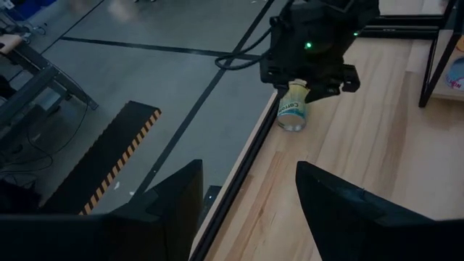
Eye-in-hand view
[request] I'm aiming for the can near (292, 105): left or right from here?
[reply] right
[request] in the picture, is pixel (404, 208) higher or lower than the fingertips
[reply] lower
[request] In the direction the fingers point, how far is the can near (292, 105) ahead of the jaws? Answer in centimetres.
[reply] 41.6
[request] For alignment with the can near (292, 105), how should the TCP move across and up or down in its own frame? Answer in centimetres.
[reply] right 12.0, then down 6.6
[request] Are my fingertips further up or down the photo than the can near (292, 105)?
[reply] down
